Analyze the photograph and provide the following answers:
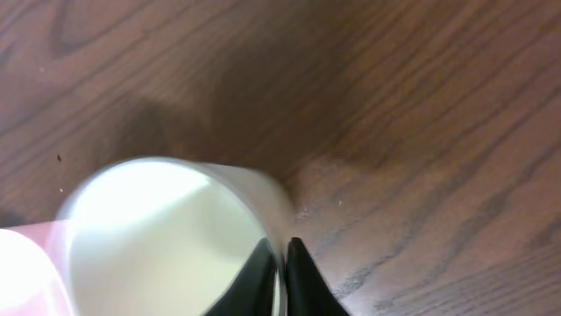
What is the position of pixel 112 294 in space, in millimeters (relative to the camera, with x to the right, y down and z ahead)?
(-71, 59, 120)

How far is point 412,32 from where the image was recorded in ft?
0.48

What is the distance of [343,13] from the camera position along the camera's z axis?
0.16 metres

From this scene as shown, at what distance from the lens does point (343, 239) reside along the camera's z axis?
0.16m

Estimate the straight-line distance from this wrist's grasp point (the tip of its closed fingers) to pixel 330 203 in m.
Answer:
0.07

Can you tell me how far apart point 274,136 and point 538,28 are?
138 millimetres

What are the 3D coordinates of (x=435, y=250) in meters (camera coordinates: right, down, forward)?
(0.081, 0.048, 0.145)

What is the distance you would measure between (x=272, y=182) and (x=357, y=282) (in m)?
0.07

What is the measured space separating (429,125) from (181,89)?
0.15 meters

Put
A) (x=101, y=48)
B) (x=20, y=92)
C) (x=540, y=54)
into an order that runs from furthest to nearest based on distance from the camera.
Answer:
(x=20, y=92) > (x=101, y=48) > (x=540, y=54)

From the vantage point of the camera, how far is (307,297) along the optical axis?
62mm

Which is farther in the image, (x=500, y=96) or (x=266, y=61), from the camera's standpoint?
(x=266, y=61)

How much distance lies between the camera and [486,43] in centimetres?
13.8

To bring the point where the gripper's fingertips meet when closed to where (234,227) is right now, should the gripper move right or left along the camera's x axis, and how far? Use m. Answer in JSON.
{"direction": "left", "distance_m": 0.026}

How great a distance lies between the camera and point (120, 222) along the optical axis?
12.8 cm

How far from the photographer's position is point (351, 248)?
0.16m

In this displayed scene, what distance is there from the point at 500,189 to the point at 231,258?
14.6 cm

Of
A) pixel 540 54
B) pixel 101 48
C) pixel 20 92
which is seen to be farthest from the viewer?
pixel 20 92

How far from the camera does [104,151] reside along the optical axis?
20.4 centimetres

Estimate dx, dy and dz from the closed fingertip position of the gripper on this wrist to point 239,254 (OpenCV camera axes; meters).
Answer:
(-0.023, 0.023, 0.074)

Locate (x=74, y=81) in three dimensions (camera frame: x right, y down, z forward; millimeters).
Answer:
(-152, -56, 210)

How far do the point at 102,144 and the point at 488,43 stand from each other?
24.4 centimetres

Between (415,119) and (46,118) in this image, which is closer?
(415,119)

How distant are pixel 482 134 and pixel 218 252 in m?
0.15

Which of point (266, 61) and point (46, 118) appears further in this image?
point (46, 118)

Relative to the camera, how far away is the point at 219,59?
17.8 centimetres

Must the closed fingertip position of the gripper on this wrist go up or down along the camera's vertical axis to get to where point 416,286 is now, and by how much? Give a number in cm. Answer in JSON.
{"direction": "down", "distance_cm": 3.3}
